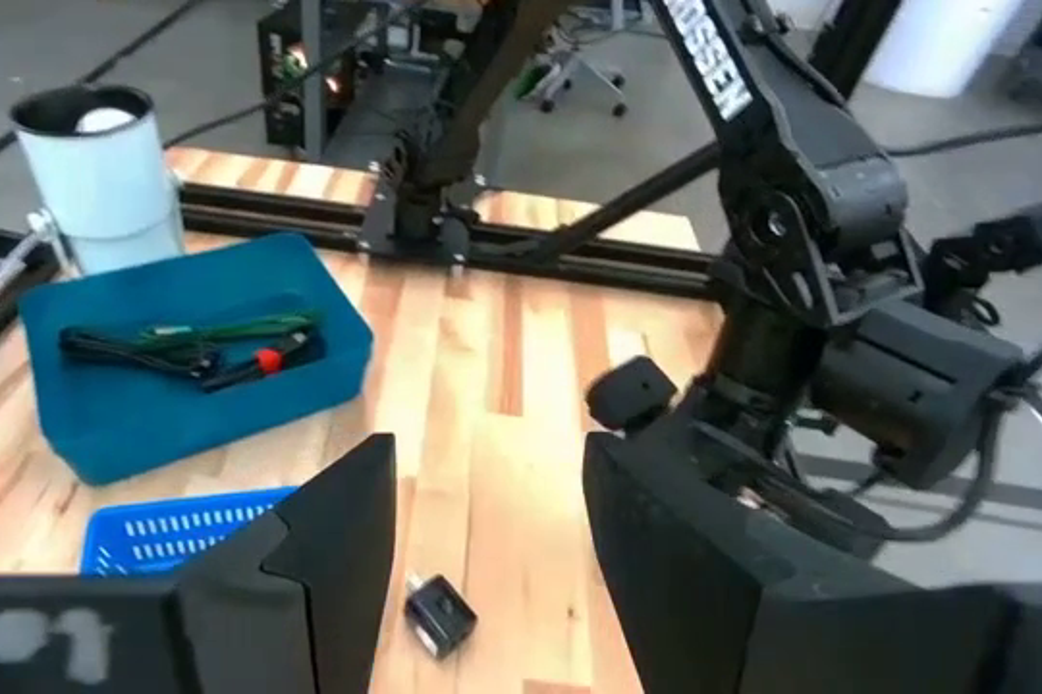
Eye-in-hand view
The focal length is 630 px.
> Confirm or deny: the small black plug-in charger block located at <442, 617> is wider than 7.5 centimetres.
no
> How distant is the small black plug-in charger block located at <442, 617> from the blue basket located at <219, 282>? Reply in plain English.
My estimate is 38.9 centimetres.
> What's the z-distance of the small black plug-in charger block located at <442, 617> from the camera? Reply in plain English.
It's about 39.8 centimetres away.
